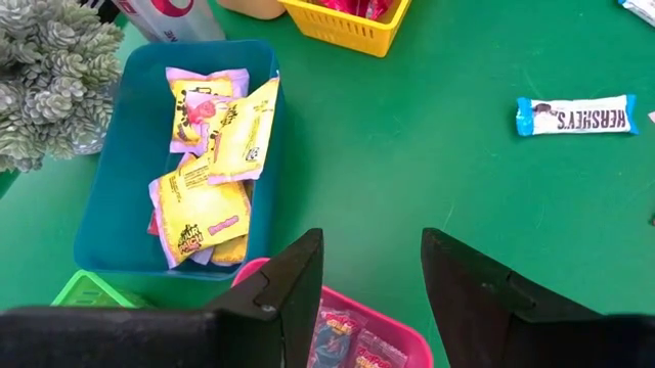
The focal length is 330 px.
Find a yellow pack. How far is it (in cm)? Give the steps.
Pixel: (201, 210)
Opposite edges: (158, 223), (242, 185)
Span in pixels = √((242 − 158)² + (223 − 185)²) = 92 px
True span ≈ 7.7 cm
Depth = focal length × true span ÷ span in pixels = 330 × 7.7 ÷ 92 = 27.6 cm
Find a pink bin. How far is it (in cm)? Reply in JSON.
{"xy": [394, 332], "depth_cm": 19.9}
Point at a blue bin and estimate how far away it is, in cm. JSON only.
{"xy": [117, 248], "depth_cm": 25.5}
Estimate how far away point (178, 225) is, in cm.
26.4
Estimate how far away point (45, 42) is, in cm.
23.4
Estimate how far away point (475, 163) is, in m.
0.279
